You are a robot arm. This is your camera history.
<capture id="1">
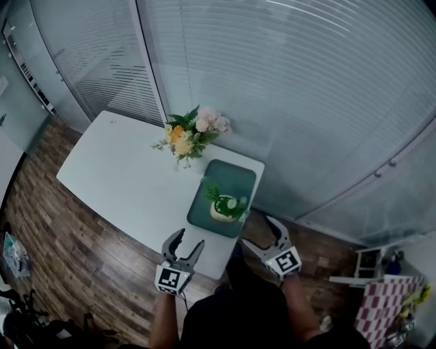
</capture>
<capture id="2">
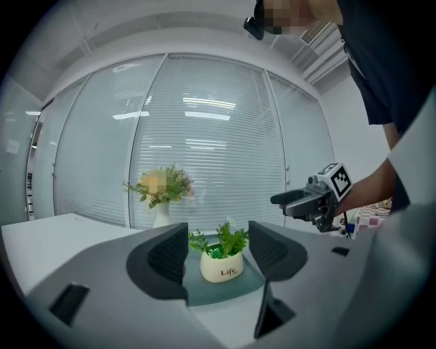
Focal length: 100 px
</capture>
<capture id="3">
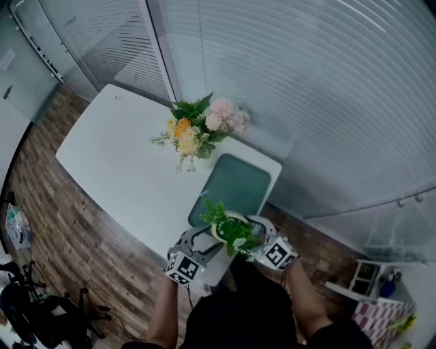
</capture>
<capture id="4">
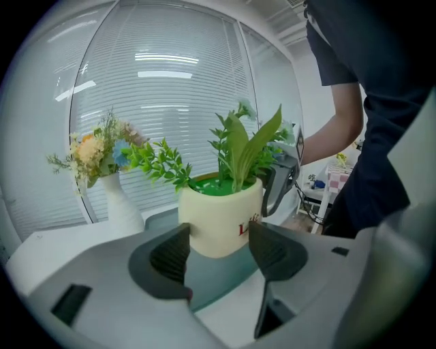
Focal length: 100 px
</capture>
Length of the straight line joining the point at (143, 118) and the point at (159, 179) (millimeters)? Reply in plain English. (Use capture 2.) Around 501 mm, point to point.
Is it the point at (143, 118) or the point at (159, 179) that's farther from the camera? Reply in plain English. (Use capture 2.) I think the point at (143, 118).
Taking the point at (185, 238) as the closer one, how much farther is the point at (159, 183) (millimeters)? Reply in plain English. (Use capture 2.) 205 mm more distance.
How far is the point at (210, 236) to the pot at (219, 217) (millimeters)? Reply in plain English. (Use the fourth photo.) About 23 mm.
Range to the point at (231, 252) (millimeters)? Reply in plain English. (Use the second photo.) It's roughly 217 mm from the lens.
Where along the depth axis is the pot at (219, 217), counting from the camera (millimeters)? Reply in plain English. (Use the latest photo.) About 81 mm.
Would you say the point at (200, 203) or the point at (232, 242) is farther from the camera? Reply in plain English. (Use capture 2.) My answer is the point at (200, 203).
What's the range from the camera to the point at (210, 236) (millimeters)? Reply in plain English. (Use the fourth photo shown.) The depth is 86 mm.
